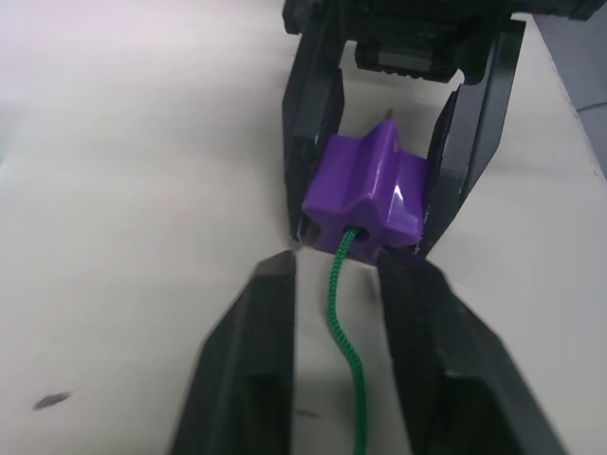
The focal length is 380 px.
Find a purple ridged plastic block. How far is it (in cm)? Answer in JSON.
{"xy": [367, 184], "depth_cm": 9.4}
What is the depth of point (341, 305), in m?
0.10
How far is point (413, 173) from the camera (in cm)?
10.3
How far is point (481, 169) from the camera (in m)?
0.10
